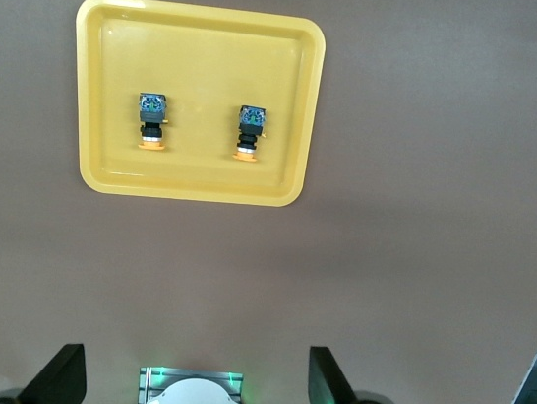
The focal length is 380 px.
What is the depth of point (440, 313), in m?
0.70
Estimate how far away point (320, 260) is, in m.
0.66
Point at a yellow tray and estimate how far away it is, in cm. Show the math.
Pixel: (195, 189)
Edge pixels: (78, 91), (315, 114)
Size in pixels = sqrt((315 - 78)**2 + (114 - 91)**2) = 238 px
True size ~ 33.4 cm
Depth = focal length * true size / size in pixels = 380 * 33.4 / 238 = 53.3 cm
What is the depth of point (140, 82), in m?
0.55
